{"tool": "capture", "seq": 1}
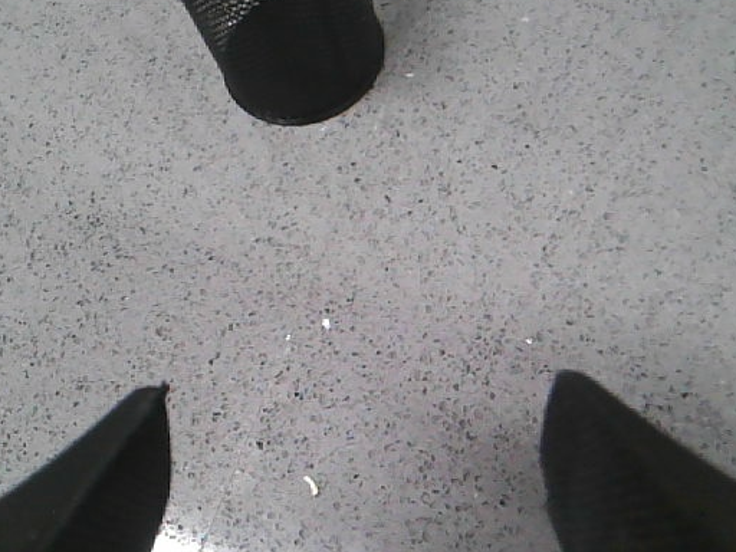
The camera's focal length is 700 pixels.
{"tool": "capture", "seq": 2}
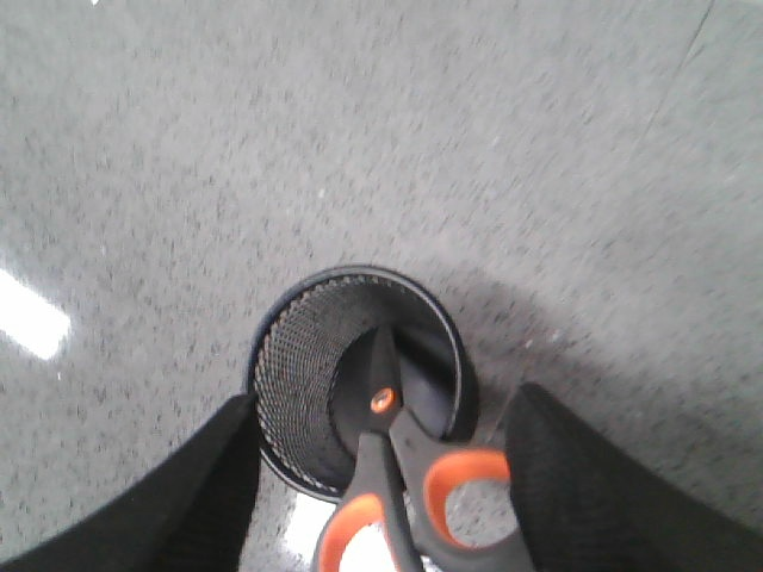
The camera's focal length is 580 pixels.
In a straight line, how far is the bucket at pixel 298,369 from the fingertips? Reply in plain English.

Roughly 15.5 cm.

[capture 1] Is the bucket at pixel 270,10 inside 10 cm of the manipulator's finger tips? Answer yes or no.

No.

